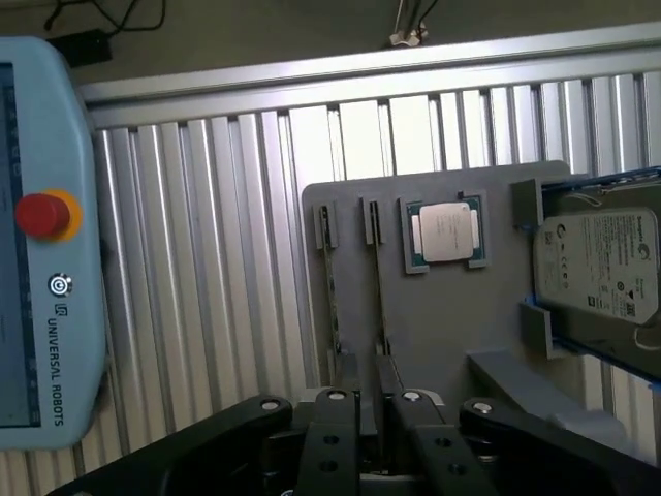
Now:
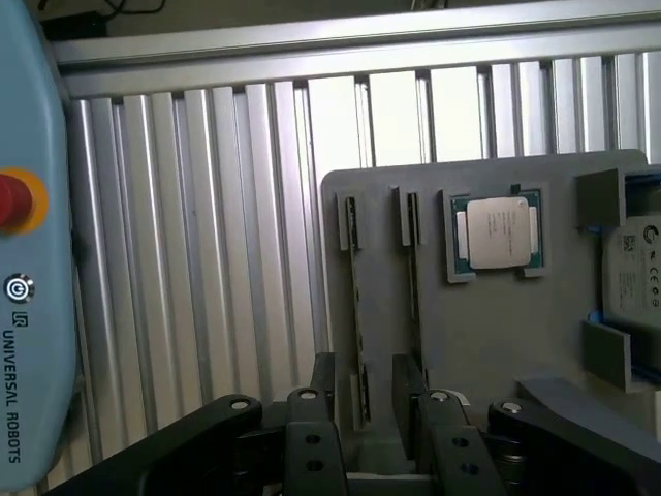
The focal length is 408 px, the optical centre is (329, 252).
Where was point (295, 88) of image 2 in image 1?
[279, 116]
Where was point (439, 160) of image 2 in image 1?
[397, 173]
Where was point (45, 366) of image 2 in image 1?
[82, 346]
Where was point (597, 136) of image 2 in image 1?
[529, 150]
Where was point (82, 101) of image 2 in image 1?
[104, 131]
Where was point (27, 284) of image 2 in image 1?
[66, 281]
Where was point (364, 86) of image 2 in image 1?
[336, 112]
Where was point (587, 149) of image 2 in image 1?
[521, 160]
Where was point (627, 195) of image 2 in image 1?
[544, 200]
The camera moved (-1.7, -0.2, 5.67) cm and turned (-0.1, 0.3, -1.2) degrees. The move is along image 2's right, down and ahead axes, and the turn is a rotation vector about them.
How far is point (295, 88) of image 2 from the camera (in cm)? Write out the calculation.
Match in image 1: (279, 116)
Lens distortion: small
Corrected for the turn = (279, 116) rotated by (0.1, -0.3, 1.2) degrees = (280, 114)
Disparity in y = 114 - 88 = 26 px
Pixels from centre = 114 - 252 = -138 px
Depth = (focal length * move down - pixels from centre * move ahead) / disparity = (408 * (-0.2) - (-138) * 5.67) / 26 = (-81.6 - (-782.46)) / 26 = 700.86 / 26 = 27.0 cm
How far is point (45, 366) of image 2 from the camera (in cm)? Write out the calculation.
Match in image 1: (82, 346)
Lens distortion: small
Corrected for the turn = (82, 346) rotated by (0.1, -0.3, 1.2) degrees = (77, 340)
Disparity in x = 77 - 45 = 32 px
Pixels from centre = 77 - 329 = -252 px
Depth = (focal length * move right - pixels from centre * move ahead) / disparity = (408 * (-1.7) - (-252) * 5.67) / 32 = (-693.6 - (-1428.84)) / 32 = 735.24 / 32 = 23.0 cm
